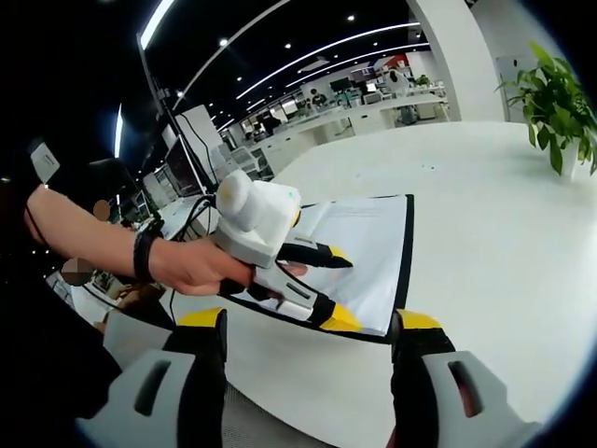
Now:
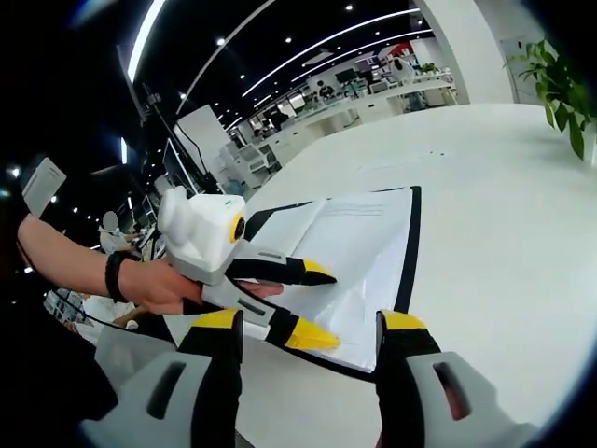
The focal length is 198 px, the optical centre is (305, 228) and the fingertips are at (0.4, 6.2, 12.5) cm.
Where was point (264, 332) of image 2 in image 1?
[307, 314]
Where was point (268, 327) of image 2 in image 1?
[311, 309]
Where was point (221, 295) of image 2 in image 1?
[272, 278]
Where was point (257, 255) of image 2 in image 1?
[294, 240]
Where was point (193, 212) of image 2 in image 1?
[263, 198]
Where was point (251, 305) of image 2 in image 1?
[297, 289]
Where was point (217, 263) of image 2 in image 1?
[278, 248]
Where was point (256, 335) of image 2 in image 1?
[299, 316]
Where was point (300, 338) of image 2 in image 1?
[336, 320]
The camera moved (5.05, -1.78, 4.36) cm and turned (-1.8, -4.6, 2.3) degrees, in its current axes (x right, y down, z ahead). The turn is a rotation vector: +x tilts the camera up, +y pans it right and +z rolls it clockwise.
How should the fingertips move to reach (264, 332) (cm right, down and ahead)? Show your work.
Same point in image 1: (307, 314)
Lens distortion: large, but it has little effect on this depth
With the camera's turn undone = (307, 314) rotated by (1.8, 4.6, -2.3) degrees = (326, 307)
Disparity in x = 326 - 264 = 62 px
Pixels from centre = 326 - 305 = 21 px
Depth = (focal length * move right - pixels from centre * move ahead) / disparity = (198 * 5.05 - 21 * 4.36) / 62 = (999.9 - 91.56) / 62 = 908.34 / 62 = 14.7 cm
Right of the camera ~ -3.5 cm
Down from the camera ~ 8.8 cm
From the fingertips = (right, down, depth) - fingertips = (-3.5, 8.8, 14.7) - (0.4, 6.2, 12.5) = (-3.9, 2.6, 2.2) cm
Between the fingers? no
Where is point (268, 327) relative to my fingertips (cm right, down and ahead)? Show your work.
Same point in image 1: (311, 309)
Lens distortion: small
With the camera's turn undone = (311, 309) rotated by (1.8, 4.6, -2.3) degrees = (330, 302)
Disparity in x = 330 - 268 = 62 px
Pixels from centre = 330 - 305 = 25 px
Depth = (focal length * move right - pixels from centre * move ahead) / disparity = (198 * 5.05 - 25 * 4.36) / 62 = (999.9 - 109) / 62 = 890.9 / 62 = 14.4 cm
Right of the camera ~ -3.1 cm
Down from the camera ~ 8.0 cm
From the fingertips = (right, down, depth) - fingertips = (-3.1, 8.0, 14.4) - (0.4, 6.2, 12.5) = (-3.5, 1.8, 1.9) cm
Between the fingers? no
